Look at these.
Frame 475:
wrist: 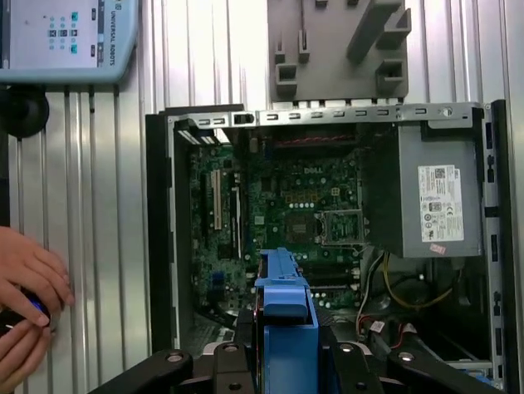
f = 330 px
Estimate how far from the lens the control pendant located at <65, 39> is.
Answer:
Depth: 488mm.
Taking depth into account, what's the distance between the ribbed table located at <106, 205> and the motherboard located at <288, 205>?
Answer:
I get 282mm.
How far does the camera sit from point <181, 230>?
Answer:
That's 376mm.
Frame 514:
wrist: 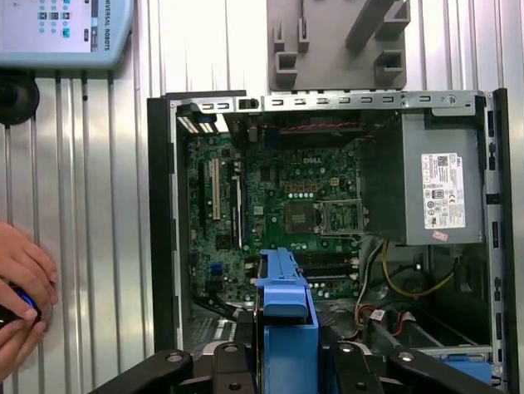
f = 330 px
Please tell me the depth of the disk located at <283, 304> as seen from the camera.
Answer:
Roughly 131mm from the viewpoint.
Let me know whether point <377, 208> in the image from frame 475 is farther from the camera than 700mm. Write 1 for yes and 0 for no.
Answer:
0
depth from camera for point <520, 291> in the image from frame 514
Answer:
I'd say 496mm.
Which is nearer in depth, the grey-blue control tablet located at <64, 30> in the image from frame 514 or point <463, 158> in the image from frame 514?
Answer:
Closer: point <463, 158> in the image from frame 514
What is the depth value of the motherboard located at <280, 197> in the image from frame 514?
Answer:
The camera is 478mm from the motherboard located at <280, 197> in the image from frame 514.
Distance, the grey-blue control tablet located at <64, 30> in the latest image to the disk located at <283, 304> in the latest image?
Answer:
Roughly 528mm in a straight line.
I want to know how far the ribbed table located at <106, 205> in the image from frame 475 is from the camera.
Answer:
Roughly 510mm from the viewpoint.
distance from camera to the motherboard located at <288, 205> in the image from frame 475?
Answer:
Depth: 480mm.
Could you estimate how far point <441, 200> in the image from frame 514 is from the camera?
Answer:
I'd say 338mm.
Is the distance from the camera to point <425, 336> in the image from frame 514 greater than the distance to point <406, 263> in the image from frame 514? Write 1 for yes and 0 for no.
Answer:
0
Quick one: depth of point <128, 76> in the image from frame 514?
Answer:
Depth: 500mm.
